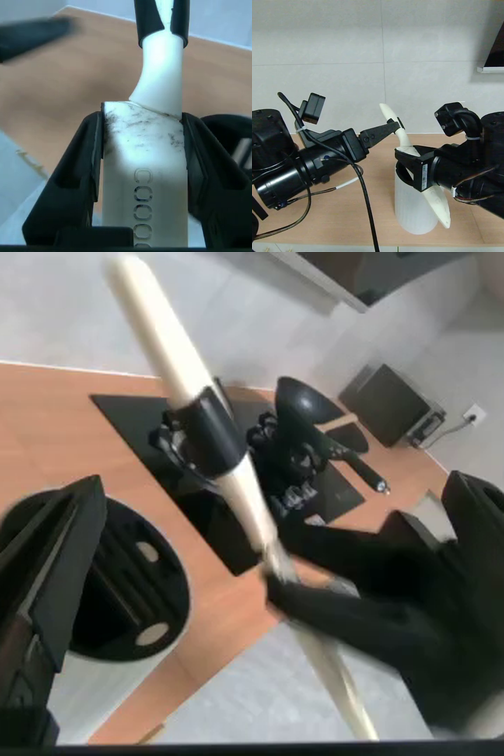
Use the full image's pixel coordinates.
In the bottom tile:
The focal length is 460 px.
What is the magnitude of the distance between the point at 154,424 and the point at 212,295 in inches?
11.17

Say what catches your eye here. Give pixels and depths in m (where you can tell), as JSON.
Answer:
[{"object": "dark utensil", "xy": [309, 406]}, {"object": "handle", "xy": [203, 434]}, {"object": "holder", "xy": [119, 581], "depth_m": 0.302}]

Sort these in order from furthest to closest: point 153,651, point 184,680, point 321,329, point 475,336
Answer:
point 475,336, point 321,329, point 184,680, point 153,651

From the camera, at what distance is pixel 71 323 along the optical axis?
79.2 centimetres

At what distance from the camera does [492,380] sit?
184.0 centimetres

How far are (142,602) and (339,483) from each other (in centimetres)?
99.0

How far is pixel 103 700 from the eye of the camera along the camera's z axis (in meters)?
0.284

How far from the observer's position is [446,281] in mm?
1534

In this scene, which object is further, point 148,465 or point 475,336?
point 475,336

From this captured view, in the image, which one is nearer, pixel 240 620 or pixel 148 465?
pixel 240 620

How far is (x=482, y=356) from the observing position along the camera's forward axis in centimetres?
184.3

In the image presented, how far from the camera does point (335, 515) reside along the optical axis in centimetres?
109.4

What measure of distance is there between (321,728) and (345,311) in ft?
4.318

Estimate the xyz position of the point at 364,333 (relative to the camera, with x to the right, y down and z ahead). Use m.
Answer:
(0.360, -0.546, 1.470)

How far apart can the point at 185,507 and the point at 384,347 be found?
3.976 feet

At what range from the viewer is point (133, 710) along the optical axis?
45.6cm

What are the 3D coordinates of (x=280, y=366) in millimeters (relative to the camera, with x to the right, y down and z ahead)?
(80, -393, 1303)

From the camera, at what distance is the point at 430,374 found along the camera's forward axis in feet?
6.368
